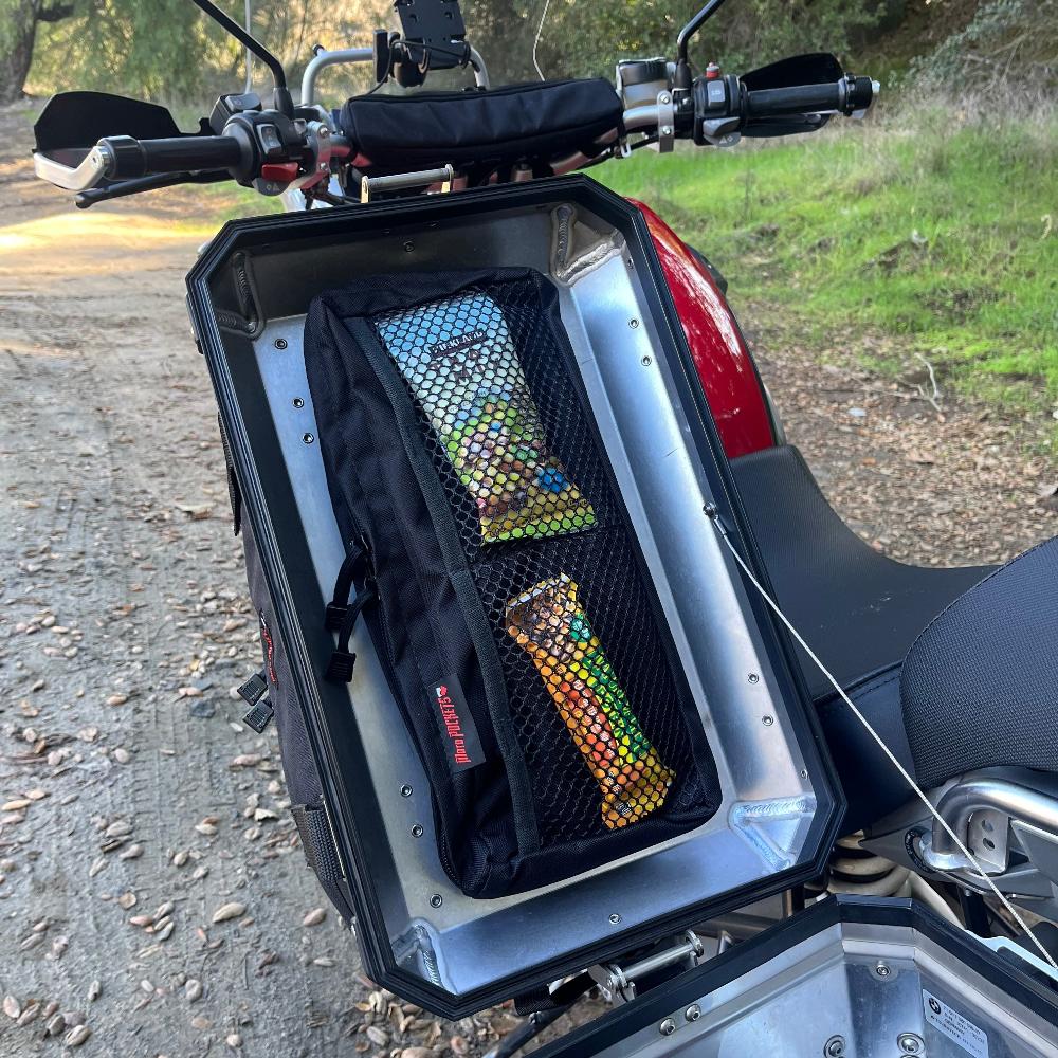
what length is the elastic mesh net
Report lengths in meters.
0.314
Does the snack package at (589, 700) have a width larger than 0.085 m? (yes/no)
No.
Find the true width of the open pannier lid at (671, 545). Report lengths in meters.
0.276
